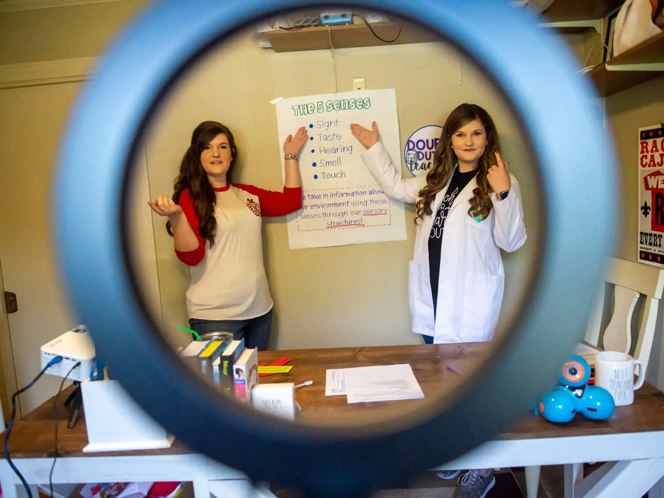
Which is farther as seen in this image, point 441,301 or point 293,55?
point 293,55

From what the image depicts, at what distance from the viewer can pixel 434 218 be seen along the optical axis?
5.20 ft

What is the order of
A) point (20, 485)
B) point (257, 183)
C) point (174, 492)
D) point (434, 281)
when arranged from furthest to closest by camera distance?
1. point (257, 183)
2. point (434, 281)
3. point (174, 492)
4. point (20, 485)

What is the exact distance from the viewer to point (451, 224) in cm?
142

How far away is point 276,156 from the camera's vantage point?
1.83 meters

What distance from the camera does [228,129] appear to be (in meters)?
1.75

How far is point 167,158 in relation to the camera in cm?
178

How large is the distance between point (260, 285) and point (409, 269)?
60cm

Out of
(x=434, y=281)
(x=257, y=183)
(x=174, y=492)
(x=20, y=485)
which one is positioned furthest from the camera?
(x=257, y=183)

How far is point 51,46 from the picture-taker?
1.87 meters

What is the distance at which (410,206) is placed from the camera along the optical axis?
6.02ft

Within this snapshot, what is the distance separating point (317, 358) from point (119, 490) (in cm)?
65

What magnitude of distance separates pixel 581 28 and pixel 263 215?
137 cm

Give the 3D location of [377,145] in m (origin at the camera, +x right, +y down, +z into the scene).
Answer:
(0.18, -0.40, 1.71)

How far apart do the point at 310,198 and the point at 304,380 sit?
961mm

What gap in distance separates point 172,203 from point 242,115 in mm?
1628

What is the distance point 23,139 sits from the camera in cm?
197

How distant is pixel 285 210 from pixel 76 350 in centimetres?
110

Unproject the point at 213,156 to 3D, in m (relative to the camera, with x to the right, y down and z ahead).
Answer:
(-0.41, -0.32, 1.58)

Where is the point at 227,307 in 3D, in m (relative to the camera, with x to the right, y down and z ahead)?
(-0.37, 0.21, 1.61)

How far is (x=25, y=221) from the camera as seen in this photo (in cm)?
202

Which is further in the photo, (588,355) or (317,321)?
(317,321)

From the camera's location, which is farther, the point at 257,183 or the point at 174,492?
the point at 257,183
